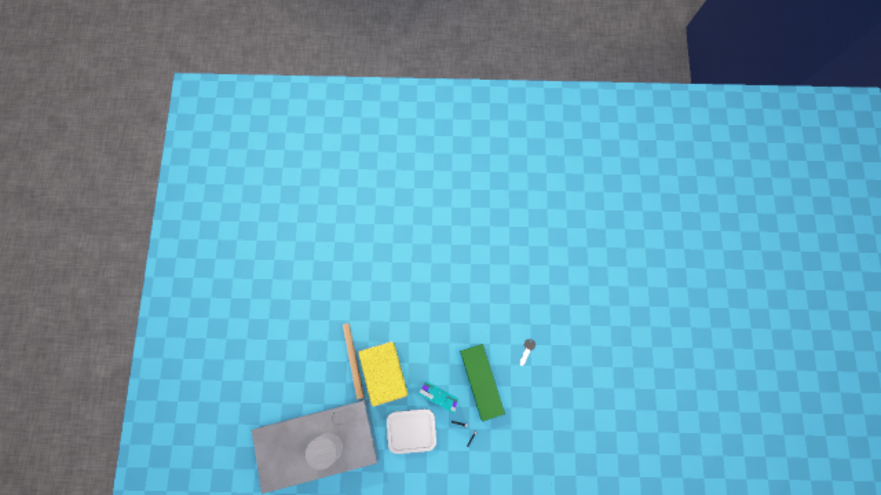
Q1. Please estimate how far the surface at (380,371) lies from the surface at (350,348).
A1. approximately 7.1 cm

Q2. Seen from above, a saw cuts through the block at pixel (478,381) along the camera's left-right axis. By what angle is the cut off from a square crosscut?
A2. approximately 19 degrees

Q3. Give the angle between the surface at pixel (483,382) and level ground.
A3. approximately 0 degrees

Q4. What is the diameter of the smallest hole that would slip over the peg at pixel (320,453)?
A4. approximately 4.6 cm

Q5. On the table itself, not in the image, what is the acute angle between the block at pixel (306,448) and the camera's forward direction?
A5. approximately 74 degrees

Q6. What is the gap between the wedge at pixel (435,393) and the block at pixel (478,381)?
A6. approximately 2.6 cm

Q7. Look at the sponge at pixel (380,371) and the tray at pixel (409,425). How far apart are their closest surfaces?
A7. approximately 2.0 cm

